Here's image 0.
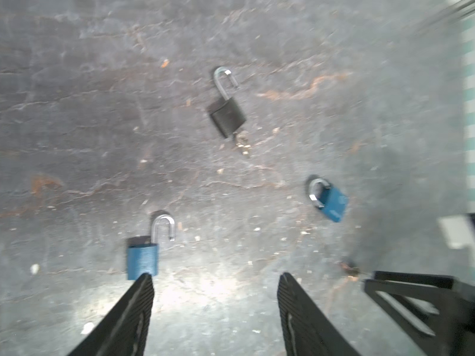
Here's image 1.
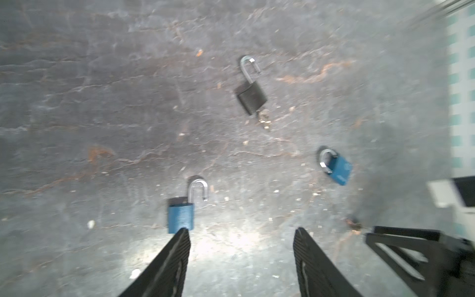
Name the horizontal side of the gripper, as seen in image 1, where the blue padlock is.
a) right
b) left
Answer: a
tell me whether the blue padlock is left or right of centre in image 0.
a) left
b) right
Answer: b
